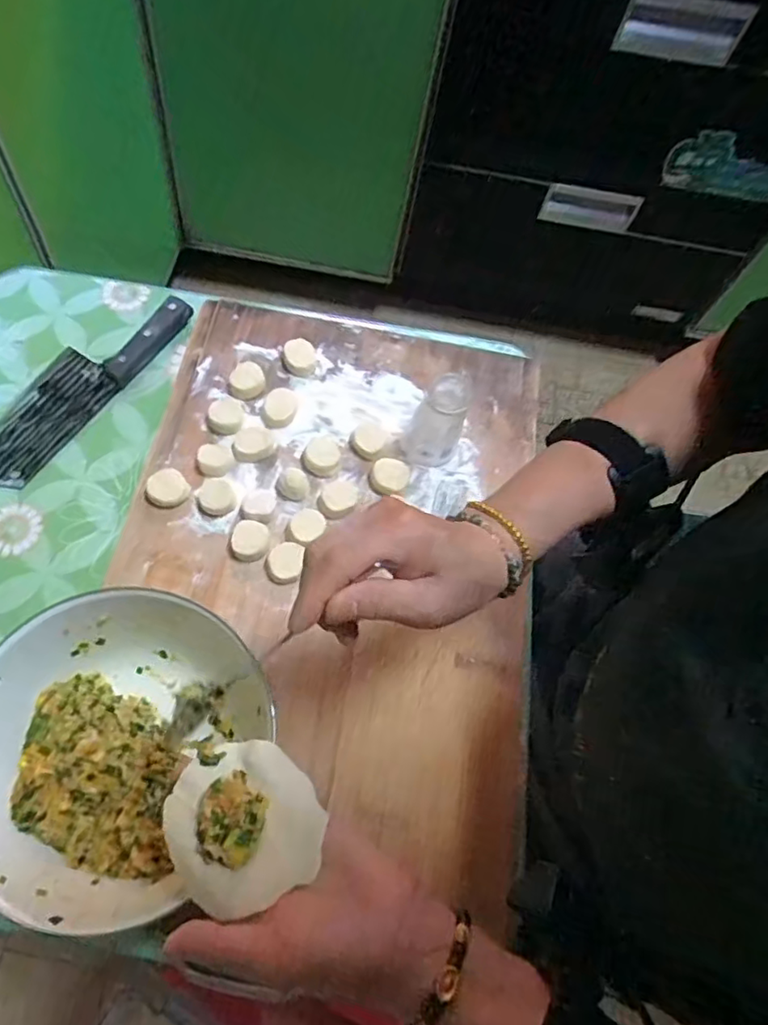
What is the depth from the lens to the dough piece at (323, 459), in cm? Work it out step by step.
Edges: (321, 436), (321, 477)
Actual span parallel to the image plane ≈ 3.8 cm
Apparent span = 477 - 436 = 41 px
Focal length ≈ 590 px
Depth = focal length × actual span / apparent span = 590 × 3.8 / 41 = 54.7 cm
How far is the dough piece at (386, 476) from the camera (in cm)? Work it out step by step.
Edges: (368, 475), (411, 475)
Actual span parallel to the image plane ≈ 4.0 cm
Apparent span = 411 - 368 = 43 px
Depth = focal length × actual span / apparent span = 590 × 4.0 / 43 = 54.9 cm
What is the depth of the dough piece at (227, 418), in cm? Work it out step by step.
Edges: (205, 415), (245, 415)
Actual span parallel to the image plane ≈ 3.8 cm
Apparent span = 245 - 205 = 40 px
Depth = focal length × actual span / apparent span = 590 × 3.8 / 40 = 56.0 cm
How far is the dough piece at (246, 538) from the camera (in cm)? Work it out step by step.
Edges: (228, 540), (270, 540)
Actual span parallel to the image plane ≈ 3.6 cm
Apparent span = 270 - 228 = 42 px
Depth = focal length × actual span / apparent span = 590 × 3.6 / 42 = 50.6 cm
